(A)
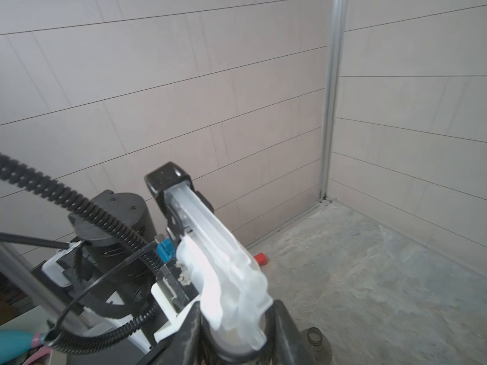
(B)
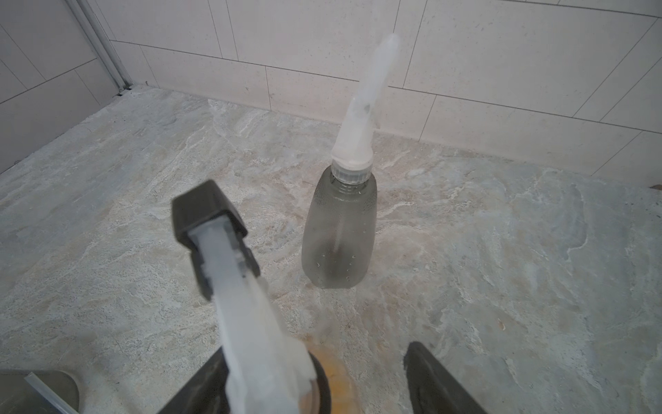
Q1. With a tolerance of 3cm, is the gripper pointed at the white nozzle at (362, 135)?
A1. Nope.

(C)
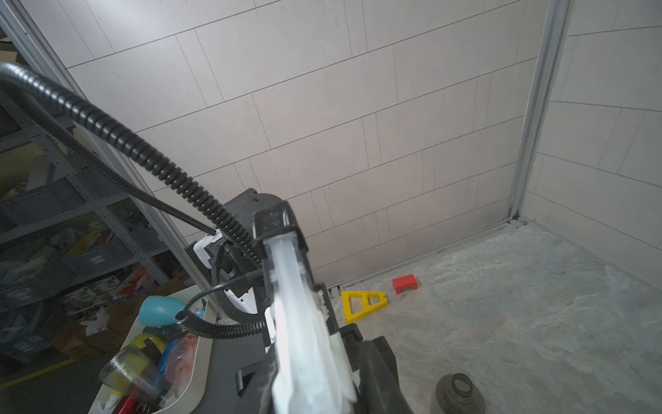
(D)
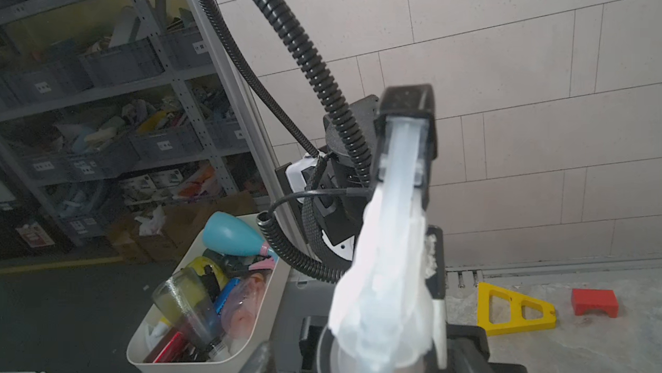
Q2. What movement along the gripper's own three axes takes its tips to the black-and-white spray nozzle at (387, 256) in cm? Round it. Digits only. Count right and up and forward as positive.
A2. [+0, +3, +0]

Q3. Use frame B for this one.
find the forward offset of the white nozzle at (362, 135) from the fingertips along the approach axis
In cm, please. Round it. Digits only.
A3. 9

